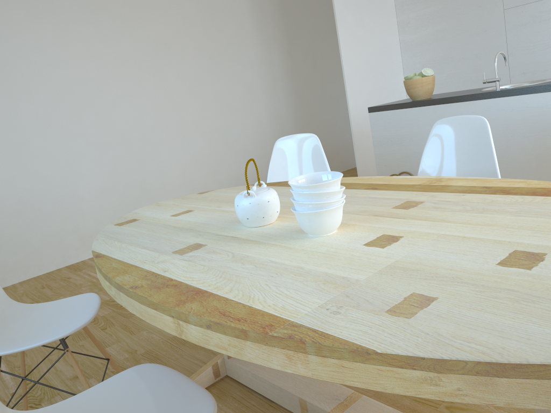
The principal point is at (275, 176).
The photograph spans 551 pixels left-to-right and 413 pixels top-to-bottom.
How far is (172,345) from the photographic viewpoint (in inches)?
93.9

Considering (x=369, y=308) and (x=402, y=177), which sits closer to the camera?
(x=369, y=308)

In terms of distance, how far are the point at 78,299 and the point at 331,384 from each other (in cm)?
103

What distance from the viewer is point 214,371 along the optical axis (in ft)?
6.47

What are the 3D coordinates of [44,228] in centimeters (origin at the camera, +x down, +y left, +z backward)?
(44, 197, -407)

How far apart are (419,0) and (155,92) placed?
2802 millimetres

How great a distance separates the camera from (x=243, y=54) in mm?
5421

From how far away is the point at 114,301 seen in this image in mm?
3130

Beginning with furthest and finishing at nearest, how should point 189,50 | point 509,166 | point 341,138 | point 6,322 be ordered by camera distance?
point 341,138 > point 189,50 > point 509,166 > point 6,322

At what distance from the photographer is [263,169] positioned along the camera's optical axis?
5.62m

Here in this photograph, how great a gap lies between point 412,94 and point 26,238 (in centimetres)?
328

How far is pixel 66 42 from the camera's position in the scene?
13.7ft

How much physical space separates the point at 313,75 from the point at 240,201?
491 cm

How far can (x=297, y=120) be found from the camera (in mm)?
5979

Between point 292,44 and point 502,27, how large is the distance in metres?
2.47

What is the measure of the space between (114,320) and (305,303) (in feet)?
7.40

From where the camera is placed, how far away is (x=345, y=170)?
6.57 metres

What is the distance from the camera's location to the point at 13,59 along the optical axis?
3.90 meters

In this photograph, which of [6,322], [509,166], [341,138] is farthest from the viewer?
[341,138]

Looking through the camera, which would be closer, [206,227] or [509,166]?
[206,227]

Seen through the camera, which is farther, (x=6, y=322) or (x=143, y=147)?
(x=143, y=147)

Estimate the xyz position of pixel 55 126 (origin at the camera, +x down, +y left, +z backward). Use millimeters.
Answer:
(-435, 1904, -4115)

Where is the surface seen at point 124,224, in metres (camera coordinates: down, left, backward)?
(0.19, 0.60, -1.91)
